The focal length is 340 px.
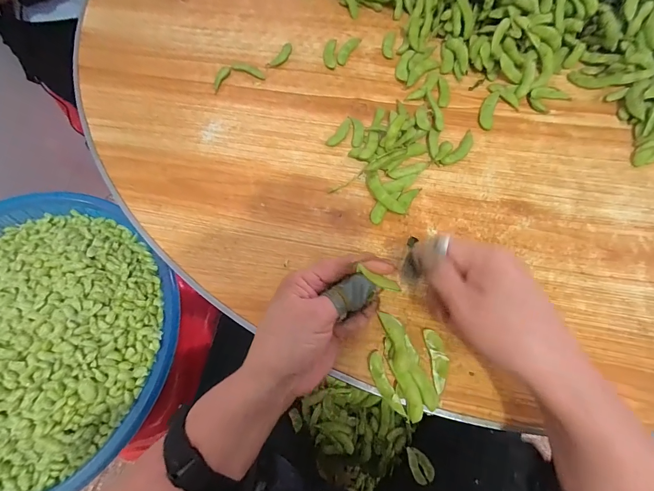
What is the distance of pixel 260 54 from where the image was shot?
1.452 ft

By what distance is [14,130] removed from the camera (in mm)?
879

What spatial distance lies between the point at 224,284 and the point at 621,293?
0.374 m

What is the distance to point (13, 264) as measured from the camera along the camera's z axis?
0.453m

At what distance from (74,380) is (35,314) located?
0.090 metres

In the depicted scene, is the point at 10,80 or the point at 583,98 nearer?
the point at 583,98

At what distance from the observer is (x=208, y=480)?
0.250m

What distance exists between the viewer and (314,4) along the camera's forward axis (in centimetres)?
47.8

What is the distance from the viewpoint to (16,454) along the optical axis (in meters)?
0.385

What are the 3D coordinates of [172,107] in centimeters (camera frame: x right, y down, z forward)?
(-18.4, -16.4, 40.7)

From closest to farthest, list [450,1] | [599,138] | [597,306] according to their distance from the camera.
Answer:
[597,306], [599,138], [450,1]

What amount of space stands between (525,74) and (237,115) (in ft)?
1.130

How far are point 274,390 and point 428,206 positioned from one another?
235 mm

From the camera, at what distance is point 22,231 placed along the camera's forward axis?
49.9cm

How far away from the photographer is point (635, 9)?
0.389 m

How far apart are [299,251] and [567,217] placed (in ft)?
0.907

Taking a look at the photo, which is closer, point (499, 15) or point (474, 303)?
point (474, 303)

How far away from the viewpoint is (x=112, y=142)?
1.262 ft

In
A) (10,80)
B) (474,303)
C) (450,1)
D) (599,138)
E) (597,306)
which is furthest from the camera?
(10,80)

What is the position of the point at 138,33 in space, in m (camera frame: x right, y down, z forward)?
(-0.252, -0.284, 0.457)

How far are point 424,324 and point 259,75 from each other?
353 millimetres

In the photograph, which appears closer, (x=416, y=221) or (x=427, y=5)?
(x=416, y=221)

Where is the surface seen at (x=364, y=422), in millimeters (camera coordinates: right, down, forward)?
(55, 262, 507)
